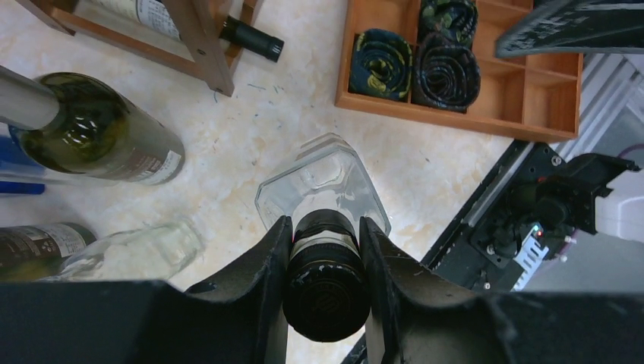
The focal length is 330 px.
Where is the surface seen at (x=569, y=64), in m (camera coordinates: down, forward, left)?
(-0.177, 0.485, -0.362)

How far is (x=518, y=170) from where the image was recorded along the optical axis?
0.492 m

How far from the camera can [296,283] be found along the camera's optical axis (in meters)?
0.104

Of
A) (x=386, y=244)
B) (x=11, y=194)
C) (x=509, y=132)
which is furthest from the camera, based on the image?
(x=509, y=132)

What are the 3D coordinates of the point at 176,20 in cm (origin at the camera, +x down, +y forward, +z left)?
(-12.9, 25.9, 12.0)

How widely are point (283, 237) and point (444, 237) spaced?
0.406 metres

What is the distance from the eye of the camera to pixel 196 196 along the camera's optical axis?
1.376 feet

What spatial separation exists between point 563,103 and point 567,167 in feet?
0.542

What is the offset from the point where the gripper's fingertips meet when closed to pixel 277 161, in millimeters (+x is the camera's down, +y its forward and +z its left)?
(-46, 290, 66)

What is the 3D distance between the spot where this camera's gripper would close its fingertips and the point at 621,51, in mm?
164

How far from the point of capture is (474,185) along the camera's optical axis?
0.484 meters

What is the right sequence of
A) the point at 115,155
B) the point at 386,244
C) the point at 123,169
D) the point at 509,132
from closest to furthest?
the point at 386,244 < the point at 115,155 < the point at 123,169 < the point at 509,132

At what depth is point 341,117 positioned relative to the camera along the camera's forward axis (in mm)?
457

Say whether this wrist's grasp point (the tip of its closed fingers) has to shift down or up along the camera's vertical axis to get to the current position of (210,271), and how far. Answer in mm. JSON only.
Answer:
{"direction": "down", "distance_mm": 95}

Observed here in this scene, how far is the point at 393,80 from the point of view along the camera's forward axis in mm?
430

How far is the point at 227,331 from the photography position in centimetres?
4.9

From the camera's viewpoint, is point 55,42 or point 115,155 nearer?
point 115,155

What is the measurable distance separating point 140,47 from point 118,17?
0.148 ft

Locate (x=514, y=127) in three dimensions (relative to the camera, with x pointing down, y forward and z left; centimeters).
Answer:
(-7.6, 44.7, -25.7)

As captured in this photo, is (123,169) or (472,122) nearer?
(123,169)

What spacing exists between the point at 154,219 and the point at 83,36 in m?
0.247

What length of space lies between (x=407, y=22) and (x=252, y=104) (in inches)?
9.87

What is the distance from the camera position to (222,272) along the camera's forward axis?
0.282 ft

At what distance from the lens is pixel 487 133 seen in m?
0.490

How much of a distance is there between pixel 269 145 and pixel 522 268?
41.3cm

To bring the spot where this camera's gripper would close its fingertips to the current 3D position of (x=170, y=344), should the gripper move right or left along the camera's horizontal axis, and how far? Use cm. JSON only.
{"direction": "left", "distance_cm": 1.6}

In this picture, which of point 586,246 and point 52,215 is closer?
point 52,215
